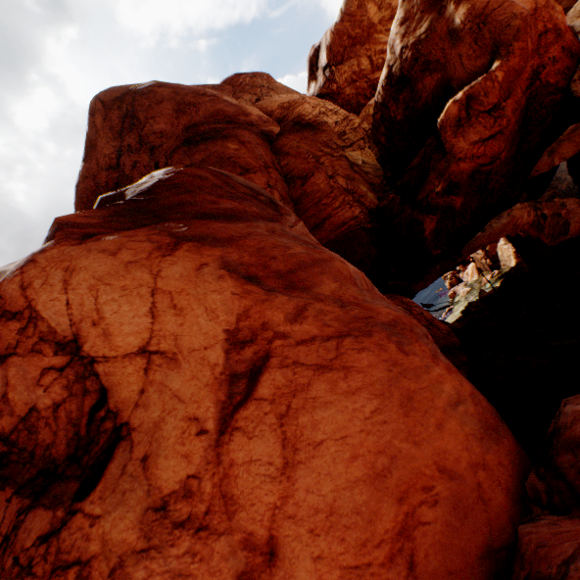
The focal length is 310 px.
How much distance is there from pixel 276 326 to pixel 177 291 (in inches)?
103

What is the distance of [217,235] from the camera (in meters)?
9.10

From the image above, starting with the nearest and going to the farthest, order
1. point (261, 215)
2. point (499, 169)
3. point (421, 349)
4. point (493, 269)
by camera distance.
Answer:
point (421, 349) < point (261, 215) < point (499, 169) < point (493, 269)

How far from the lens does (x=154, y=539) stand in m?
5.09

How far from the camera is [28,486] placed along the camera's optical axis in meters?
6.43

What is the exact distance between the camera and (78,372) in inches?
280

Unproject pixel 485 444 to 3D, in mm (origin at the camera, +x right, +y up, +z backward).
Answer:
(4612, -3646, -7213)

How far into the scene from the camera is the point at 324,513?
17.9ft

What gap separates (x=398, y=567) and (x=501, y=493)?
278cm

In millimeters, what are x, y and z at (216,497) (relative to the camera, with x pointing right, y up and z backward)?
(-1305, -3660, -5437)

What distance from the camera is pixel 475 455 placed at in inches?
269

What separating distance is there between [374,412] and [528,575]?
3.33 metres

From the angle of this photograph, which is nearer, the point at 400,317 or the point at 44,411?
the point at 44,411

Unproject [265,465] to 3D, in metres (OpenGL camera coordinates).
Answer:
(-0.45, -3.28, -5.75)

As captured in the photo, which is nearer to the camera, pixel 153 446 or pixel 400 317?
pixel 153 446

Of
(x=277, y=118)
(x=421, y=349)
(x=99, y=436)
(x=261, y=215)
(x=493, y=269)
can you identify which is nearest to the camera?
(x=99, y=436)

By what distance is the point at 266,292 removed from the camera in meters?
8.25

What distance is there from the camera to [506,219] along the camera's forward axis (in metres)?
19.0

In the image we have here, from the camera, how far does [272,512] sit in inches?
211

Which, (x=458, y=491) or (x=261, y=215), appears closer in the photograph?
(x=458, y=491)

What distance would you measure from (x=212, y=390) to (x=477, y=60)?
1888 centimetres

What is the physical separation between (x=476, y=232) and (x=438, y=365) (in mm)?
15526

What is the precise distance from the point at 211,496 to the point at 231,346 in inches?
116
